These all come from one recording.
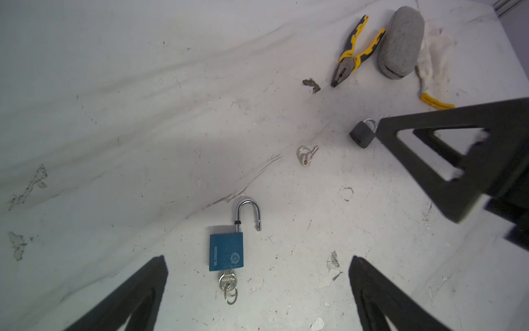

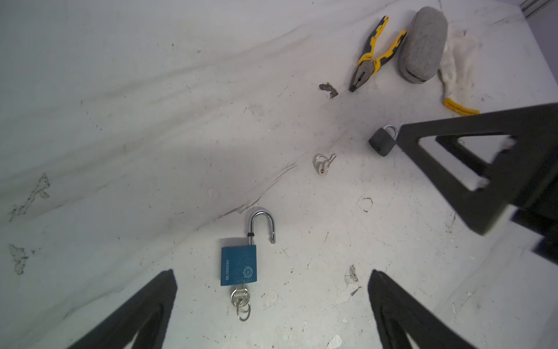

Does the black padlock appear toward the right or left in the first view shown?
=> right
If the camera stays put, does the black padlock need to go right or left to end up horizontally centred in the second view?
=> left
